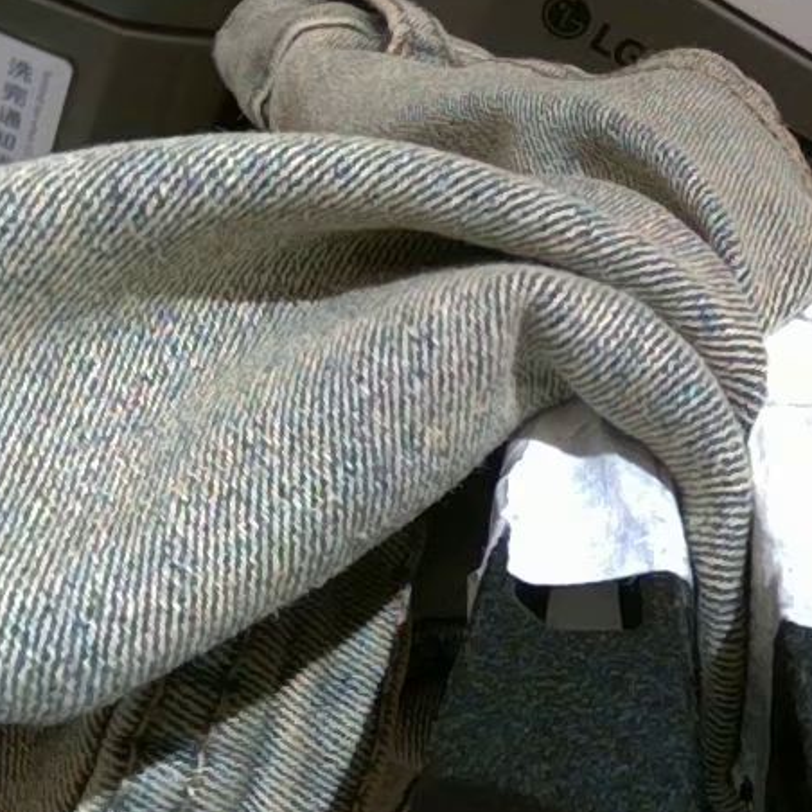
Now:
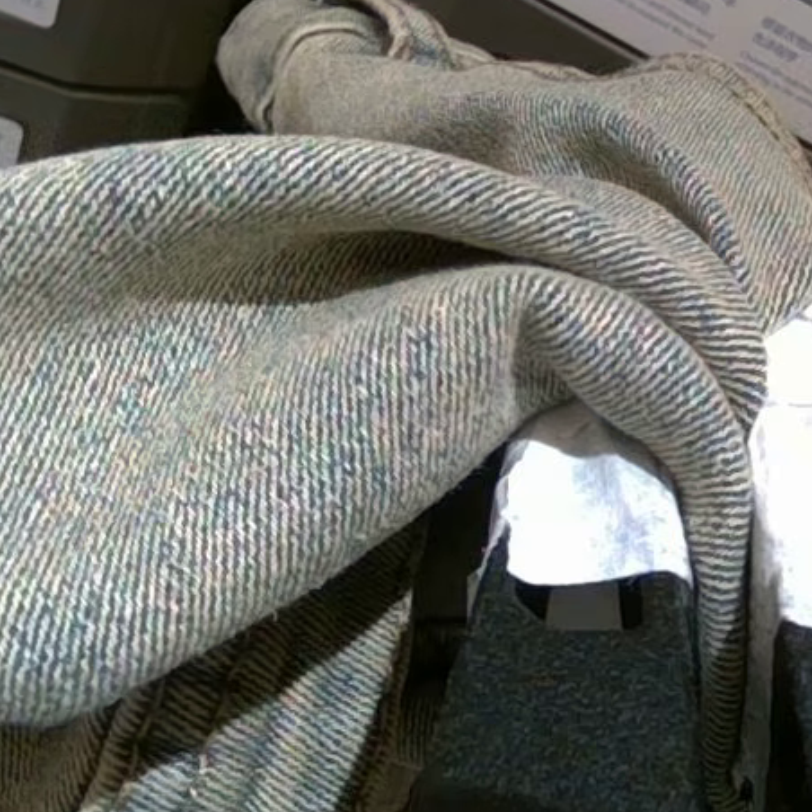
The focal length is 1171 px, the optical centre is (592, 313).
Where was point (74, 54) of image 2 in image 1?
out of view
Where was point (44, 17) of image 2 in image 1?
out of view
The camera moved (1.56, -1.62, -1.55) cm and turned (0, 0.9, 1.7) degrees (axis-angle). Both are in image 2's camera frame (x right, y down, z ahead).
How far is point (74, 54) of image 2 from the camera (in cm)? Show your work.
In image 1: out of view, so can't triangulate
Estimated depth: about 44.5 cm
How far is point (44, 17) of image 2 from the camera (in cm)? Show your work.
In image 1: out of view, so can't triangulate
Estimated depth: about 43.1 cm
